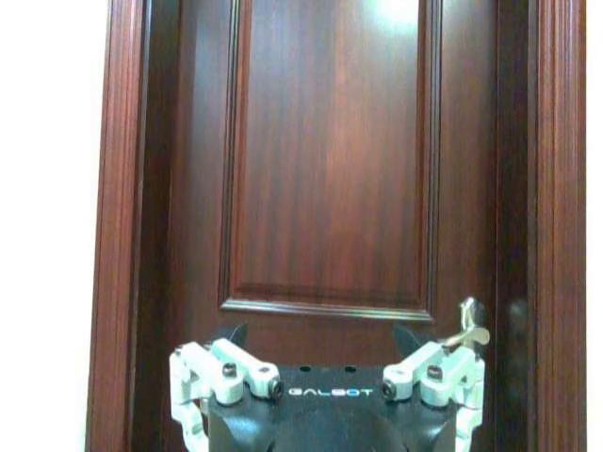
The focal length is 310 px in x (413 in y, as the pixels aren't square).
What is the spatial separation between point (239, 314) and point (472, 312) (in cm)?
45.7

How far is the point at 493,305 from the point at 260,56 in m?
0.598

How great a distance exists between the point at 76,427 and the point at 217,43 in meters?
0.607

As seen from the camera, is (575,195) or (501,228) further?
(501,228)

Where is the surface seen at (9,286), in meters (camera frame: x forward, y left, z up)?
(0.564, 0.551, -0.077)

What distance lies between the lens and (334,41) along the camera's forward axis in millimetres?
625

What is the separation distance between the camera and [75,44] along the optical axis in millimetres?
585

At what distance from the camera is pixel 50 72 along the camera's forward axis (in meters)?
0.586

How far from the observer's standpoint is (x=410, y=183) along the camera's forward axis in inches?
23.93

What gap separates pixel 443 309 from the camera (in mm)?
595

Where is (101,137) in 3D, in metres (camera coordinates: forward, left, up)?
(0.561, 0.380, 0.130)

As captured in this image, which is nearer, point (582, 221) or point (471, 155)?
point (582, 221)

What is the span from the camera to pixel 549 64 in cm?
49.5

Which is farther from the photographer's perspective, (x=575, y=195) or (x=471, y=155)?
(x=471, y=155)

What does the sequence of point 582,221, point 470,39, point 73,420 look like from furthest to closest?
1. point 470,39
2. point 73,420
3. point 582,221

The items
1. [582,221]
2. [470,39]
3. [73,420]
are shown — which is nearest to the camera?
[582,221]

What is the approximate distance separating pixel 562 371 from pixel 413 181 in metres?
0.330

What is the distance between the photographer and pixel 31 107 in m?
0.584

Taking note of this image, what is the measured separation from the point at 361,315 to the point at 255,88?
0.413m

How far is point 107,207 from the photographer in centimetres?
54.9

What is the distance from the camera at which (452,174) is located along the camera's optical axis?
602 millimetres

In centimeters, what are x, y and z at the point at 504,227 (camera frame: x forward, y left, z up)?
(56.7, -37.2, 0.5)

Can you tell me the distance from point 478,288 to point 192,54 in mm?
686
